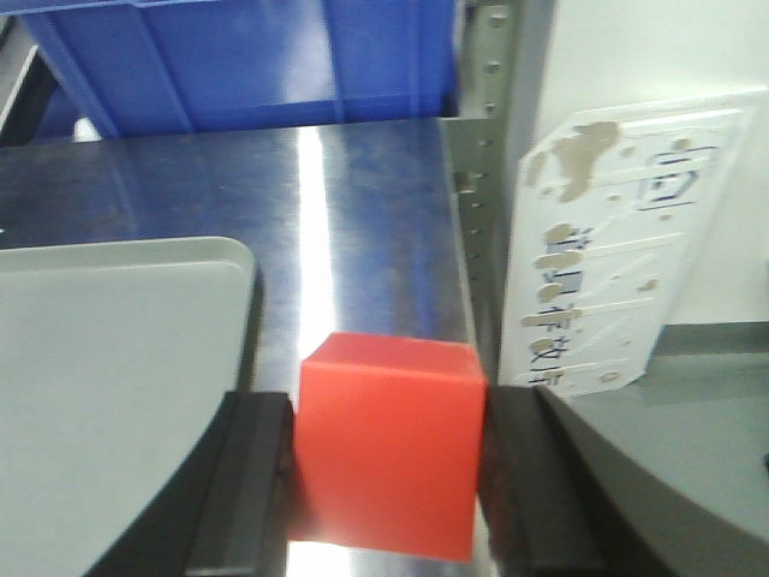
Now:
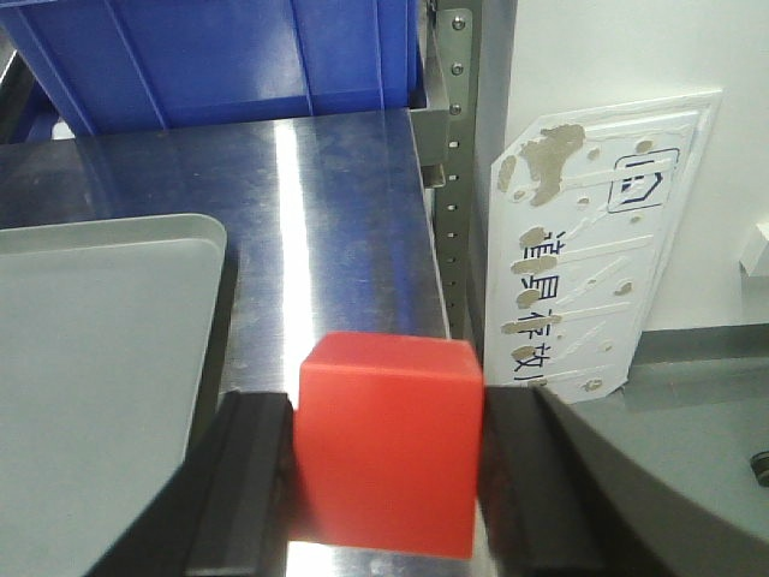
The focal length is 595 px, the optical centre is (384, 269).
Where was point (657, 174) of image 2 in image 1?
[692, 173]
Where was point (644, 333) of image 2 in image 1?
[666, 327]
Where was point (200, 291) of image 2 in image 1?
[227, 321]
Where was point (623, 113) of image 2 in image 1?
[661, 111]
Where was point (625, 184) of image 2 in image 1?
[657, 182]
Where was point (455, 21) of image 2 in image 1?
[494, 18]
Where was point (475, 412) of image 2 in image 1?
on the gripper
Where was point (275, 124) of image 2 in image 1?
[304, 132]
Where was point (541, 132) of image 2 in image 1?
[574, 129]
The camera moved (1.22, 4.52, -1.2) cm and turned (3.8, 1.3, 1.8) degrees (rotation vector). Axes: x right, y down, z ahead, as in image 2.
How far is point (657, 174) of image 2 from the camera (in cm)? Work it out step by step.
In image 1: (692, 173)
Lens distortion: small
With the camera's turn undone = (692, 173) rotated by (-3.8, -1.3, -1.8) degrees = (670, 205)
Parallax in y = 205 - 174 = 31 px
Pixels from centre = 205 - 269 = -64 px
Depth = (focal length · move down - pixels from centre · move ahead) / parallax = (595 · 4.52 - (-64) · (-1.2)) / 31 = (2689.4 - 76.8) / 31 = 2612.6 / 31 = 84.3 cm
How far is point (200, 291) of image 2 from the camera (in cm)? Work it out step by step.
In image 1: (227, 321)
Lens distortion: small
With the camera's turn undone = (227, 321) rotated by (-3.8, -1.3, -1.8) degrees = (213, 367)
Parallax in y = 367 - 291 = 76 px
Pixels from centre = 367 - 269 = 98 px
Depth = (focal length · move down - pixels from centre · move ahead) / parallax = (595 · 4.52 - 98 · (-1.2)) / 76 = (2689.4 - (-117.6)) / 76 = 2807 / 76 = 36.9 cm
